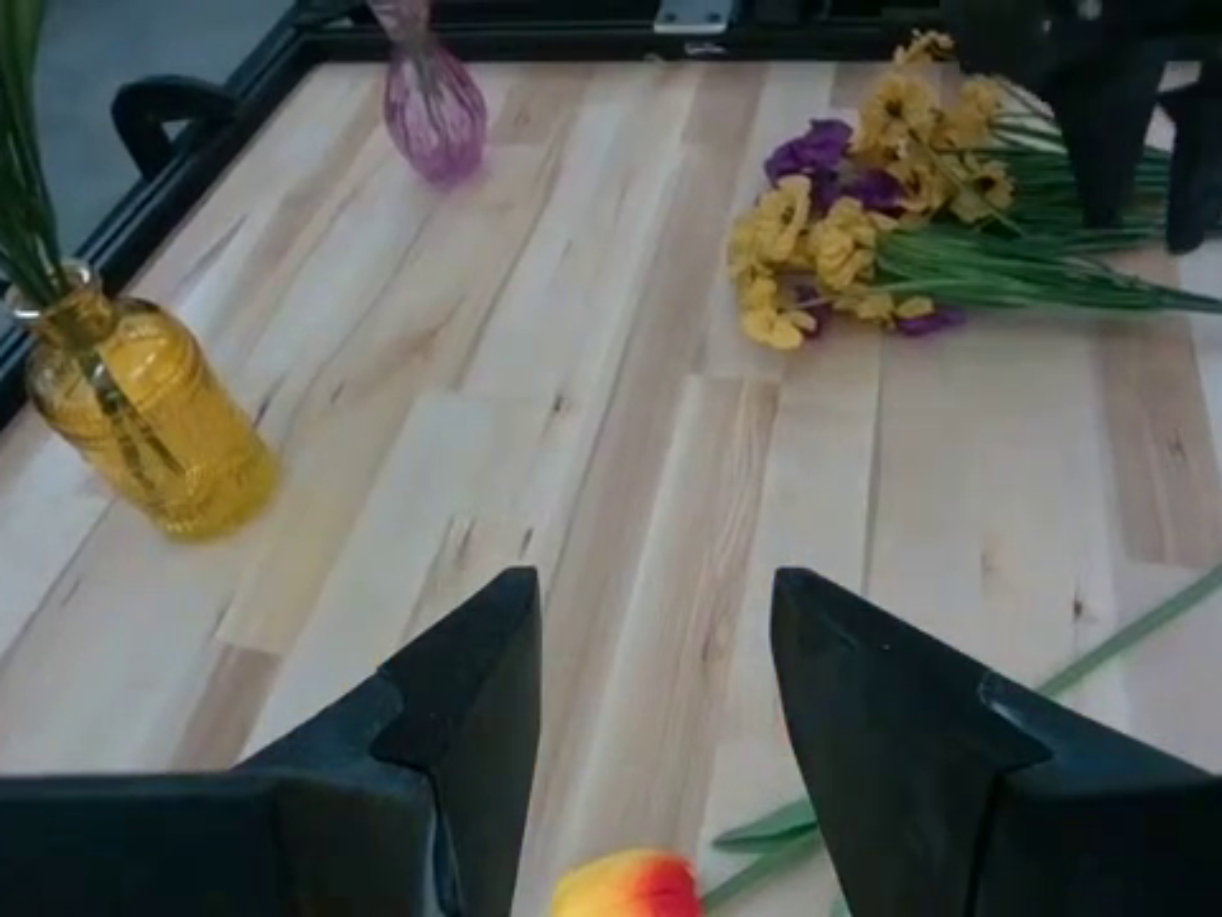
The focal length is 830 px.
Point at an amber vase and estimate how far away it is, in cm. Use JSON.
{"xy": [128, 396], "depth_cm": 31.8}
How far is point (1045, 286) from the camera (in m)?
0.373
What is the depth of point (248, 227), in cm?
53.4
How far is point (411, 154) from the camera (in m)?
0.512
